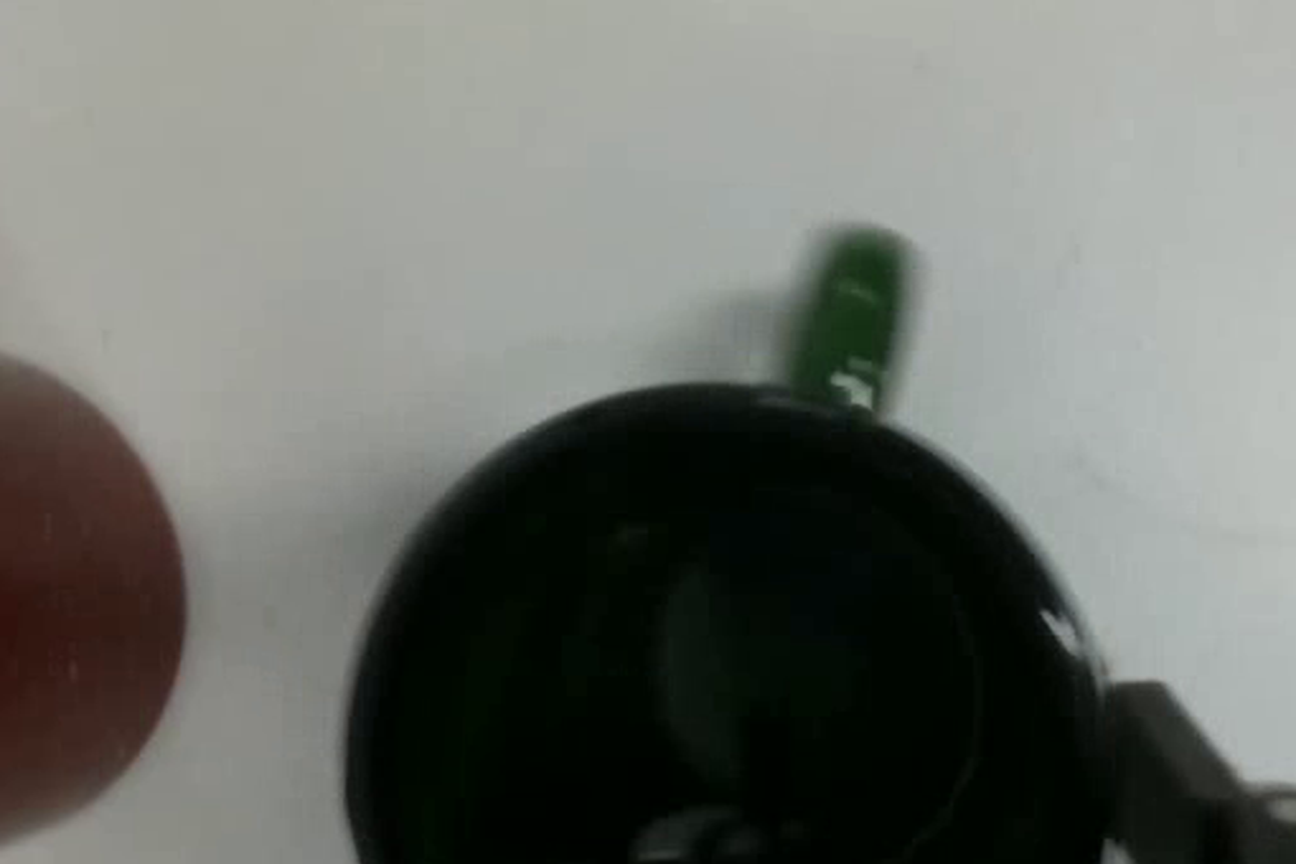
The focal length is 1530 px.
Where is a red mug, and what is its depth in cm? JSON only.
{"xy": [11, 598], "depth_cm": 20.9}
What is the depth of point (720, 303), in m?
0.252
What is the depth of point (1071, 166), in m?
0.247
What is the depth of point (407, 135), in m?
0.254
